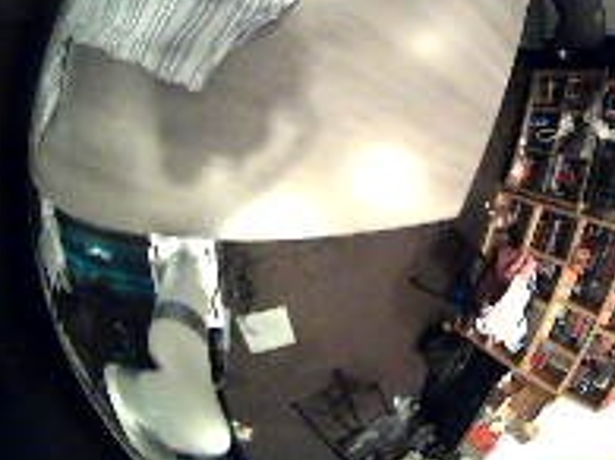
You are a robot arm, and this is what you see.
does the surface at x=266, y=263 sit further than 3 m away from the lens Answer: No
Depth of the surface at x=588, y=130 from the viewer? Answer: 0.80 m
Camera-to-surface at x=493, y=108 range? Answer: 0.39 m
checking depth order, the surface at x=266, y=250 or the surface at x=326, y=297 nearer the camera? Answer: The surface at x=266, y=250
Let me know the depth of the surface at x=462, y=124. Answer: 0.39 m
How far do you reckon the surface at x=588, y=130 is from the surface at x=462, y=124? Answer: 1.89 m
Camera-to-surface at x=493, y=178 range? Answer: 1.52 m
